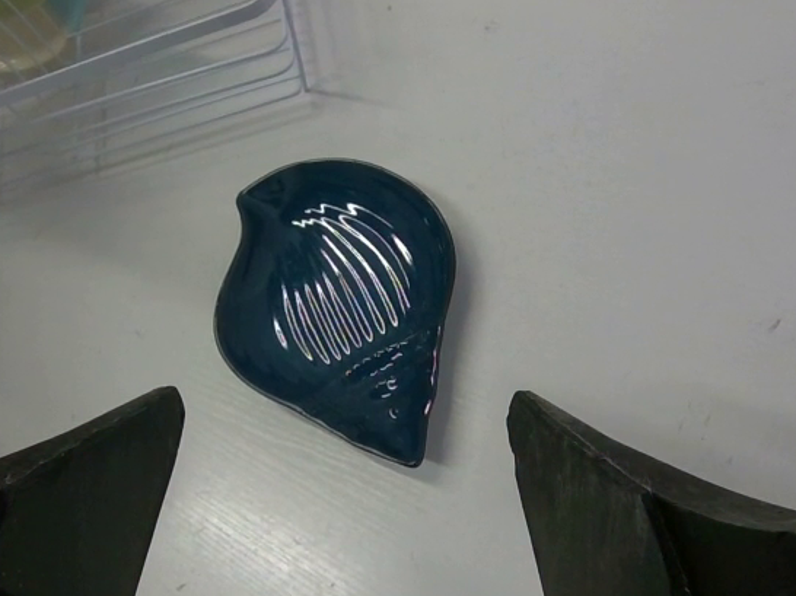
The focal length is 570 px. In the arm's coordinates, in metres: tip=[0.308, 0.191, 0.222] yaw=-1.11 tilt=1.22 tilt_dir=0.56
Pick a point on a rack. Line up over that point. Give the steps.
Rack: pixel (162, 61)
Going straight down, the gripper lands at: (451, 472)
Gap right in the image ~ -0.225 m
Gap up in the image ~ 0.344 m
Image right, in the arm's axes = (cos(yaw), sin(yaw)) = (cos(-1.11), sin(-1.11)) = (0.445, -0.896)
Image up, in the arm's axes = (-sin(yaw), cos(yaw)) = (0.896, 0.445)
Move = gap right * image right + gap up * image up = -0.225 * (0.445, -0.896) + 0.344 * (0.896, 0.445) = (0.208, 0.355) m
Target = tip + move = (0.308, 0.191) + (0.208, 0.355) = (0.516, 0.546) m
Distance to move = sqrt(0.208**2 + 0.355**2) = 0.411 m
Lined up before moving (within 0.02 m)? 0.411 >= 0.02, so no
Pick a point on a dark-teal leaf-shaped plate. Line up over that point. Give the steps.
Dark-teal leaf-shaped plate: pixel (333, 305)
Going straight down, the gripper lands at: (451, 472)
Gap right in the image ~ -0.063 m
Gap up in the image ~ 0.098 m
Image right, in the arm's axes = (cos(yaw), sin(yaw)) = (cos(-1.11), sin(-1.11)) = (0.445, -0.896)
Image up, in the arm's axes = (-sin(yaw), cos(yaw)) = (0.896, 0.445)
Move = gap right * image right + gap up * image up = -0.063 * (0.445, -0.896) + 0.098 * (0.896, 0.445) = (0.060, 0.100) m
Target = tip + move = (0.308, 0.191) + (0.060, 0.100) = (0.368, 0.291) m
Distance to move = sqrt(0.060**2 + 0.100**2) = 0.117 m
Lined up before moving (within 0.02 m)? 0.117 >= 0.02, so no
